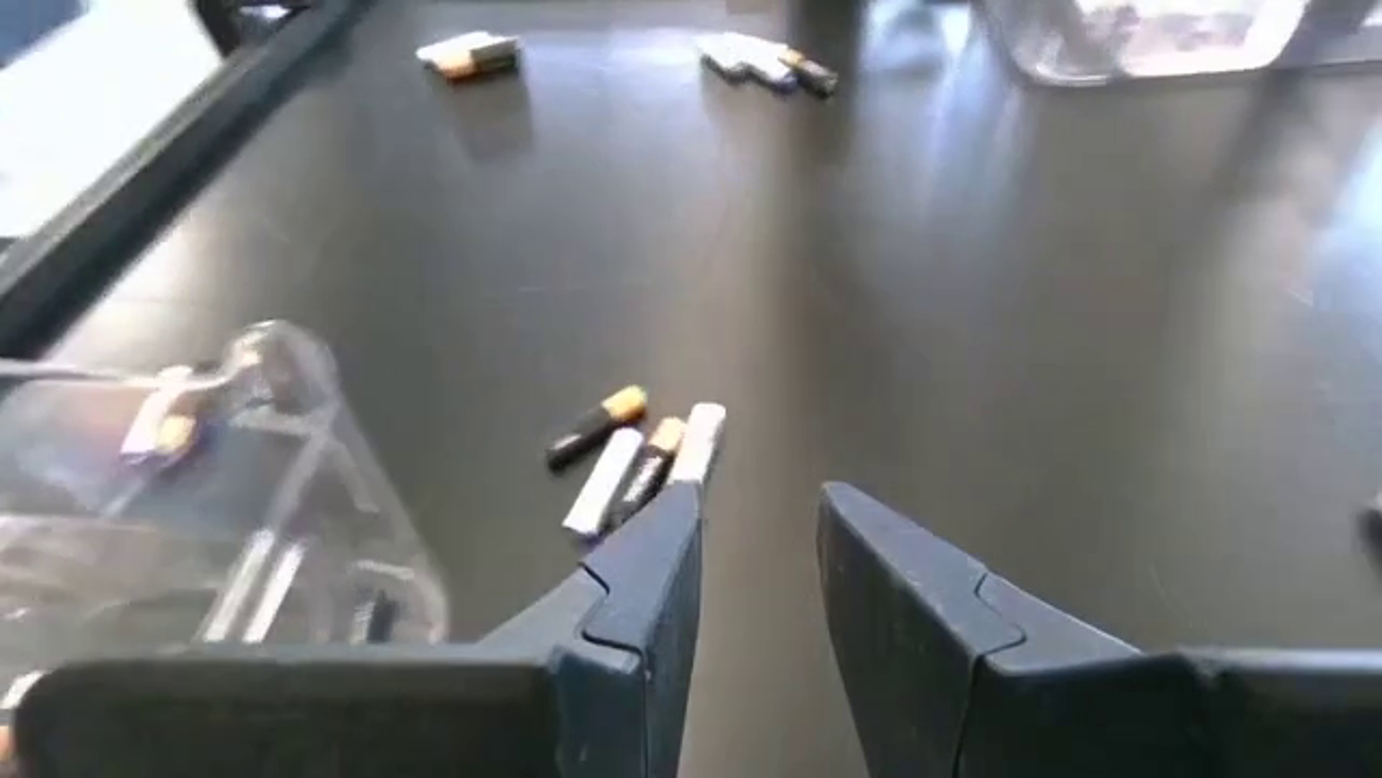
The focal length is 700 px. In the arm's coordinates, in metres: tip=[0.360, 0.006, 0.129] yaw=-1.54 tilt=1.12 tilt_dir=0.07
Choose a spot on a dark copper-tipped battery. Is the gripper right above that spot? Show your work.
Dark copper-tipped battery: pixel (620, 409)
Where the gripper would land: (774, 762)
Gap right in the picture ≈ -0.048 m
Gap up in the picture ≈ 0.121 m
Picture right, in the arm's axes = (cos(yaw), sin(yaw)) = (cos(-1.54), sin(-1.54)) = (0.031, -1.000)
Picture up, in the arm's axes = (-sin(yaw), cos(yaw)) = (1.000, 0.031)
Move = gap right · picture right + gap up · picture up = -0.048 · (0.031, -1.000) + 0.121 · (1.000, 0.031) = (0.120, 0.052) m
Target = tip + move = (0.360, 0.006) + (0.120, 0.052) = (0.480, 0.058) m
Distance to move = √(0.120² + 0.052²) = 0.131 m
Lined up (within 0.02 m)? 0.131 ≥ 0.02, so no
